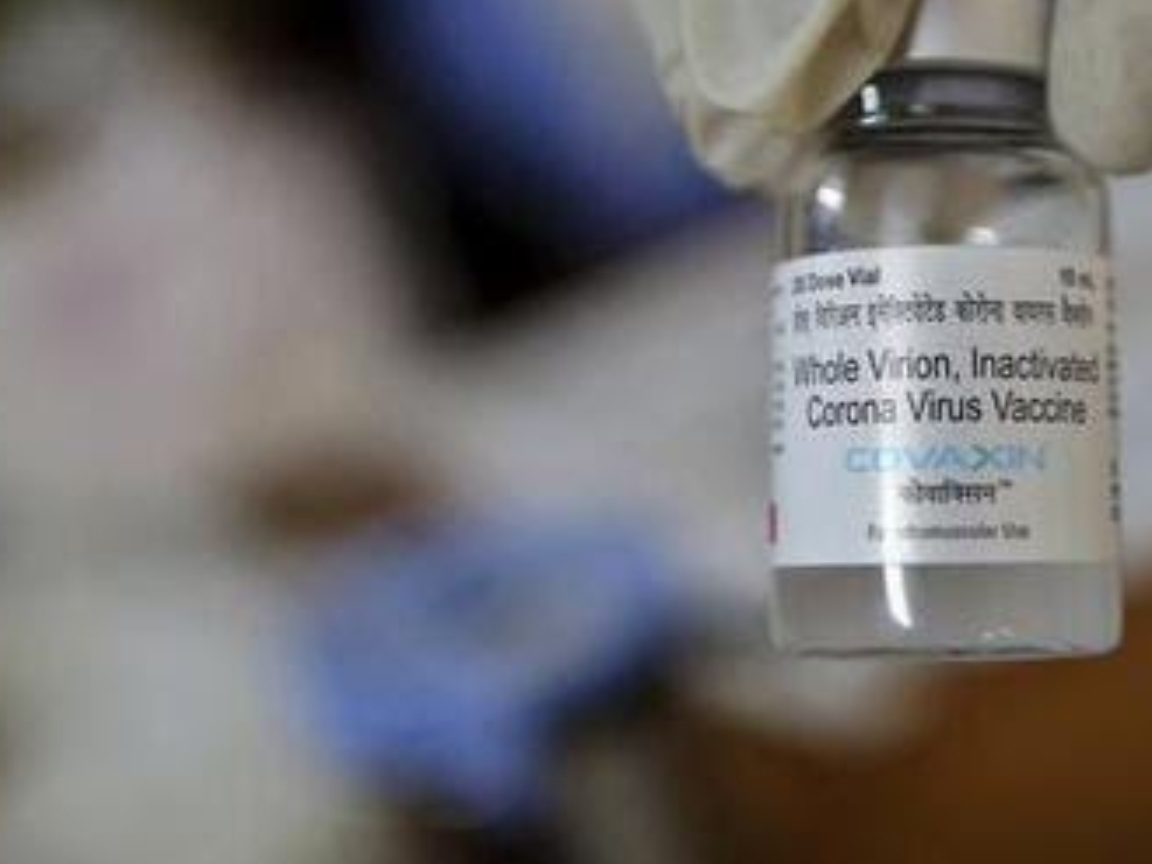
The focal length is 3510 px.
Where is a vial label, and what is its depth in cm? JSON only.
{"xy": [943, 407], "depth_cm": 23.8}
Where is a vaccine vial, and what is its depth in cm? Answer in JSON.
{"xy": [943, 358], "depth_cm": 23.9}
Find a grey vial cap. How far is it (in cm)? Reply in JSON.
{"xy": [978, 26], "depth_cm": 24.8}
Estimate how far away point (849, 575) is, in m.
0.247
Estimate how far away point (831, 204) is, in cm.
25.5
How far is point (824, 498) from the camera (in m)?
0.242
